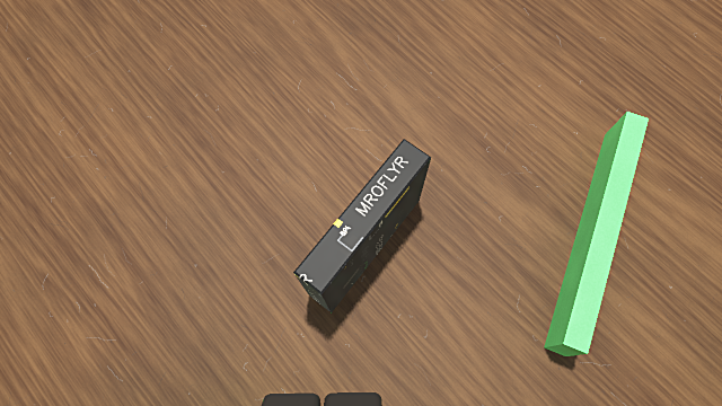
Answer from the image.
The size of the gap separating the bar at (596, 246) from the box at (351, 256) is 7.7 centimeters.
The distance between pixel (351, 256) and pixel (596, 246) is 11.0 centimeters.
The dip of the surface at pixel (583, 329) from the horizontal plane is 0°.
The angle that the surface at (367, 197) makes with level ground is 1°.
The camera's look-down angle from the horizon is 71°.
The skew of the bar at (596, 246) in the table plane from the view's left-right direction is 68°.
